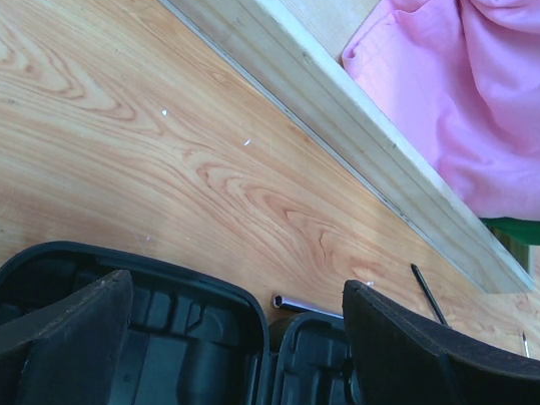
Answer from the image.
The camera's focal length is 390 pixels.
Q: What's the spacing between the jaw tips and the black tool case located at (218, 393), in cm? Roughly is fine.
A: 9
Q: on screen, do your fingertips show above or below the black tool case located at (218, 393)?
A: above
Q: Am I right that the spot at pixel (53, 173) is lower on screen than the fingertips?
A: no
